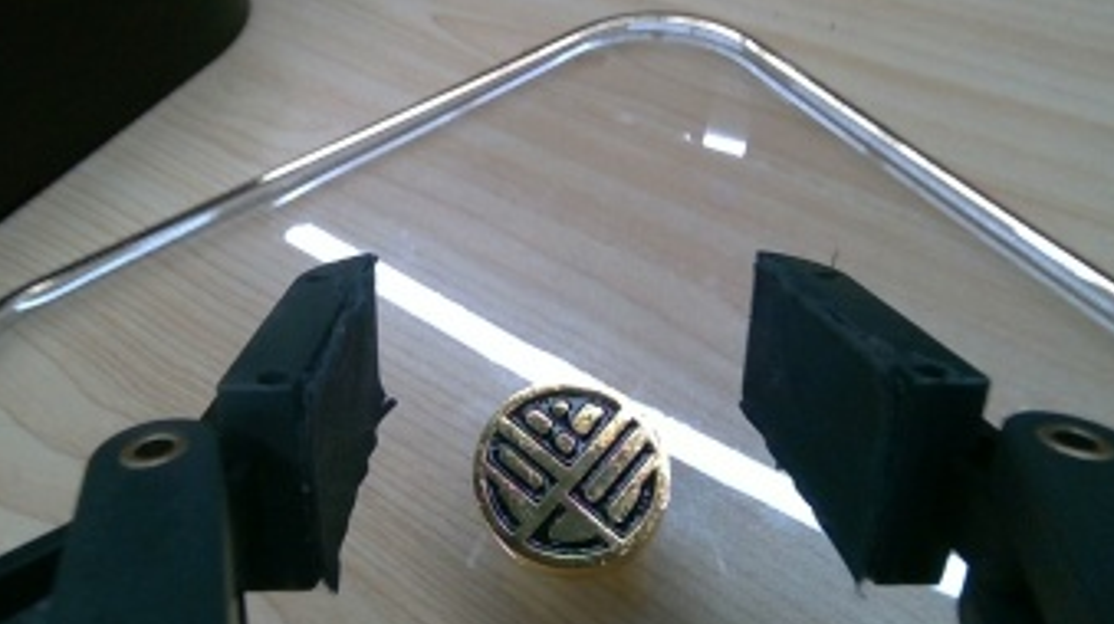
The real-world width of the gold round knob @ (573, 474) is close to 32 mm.
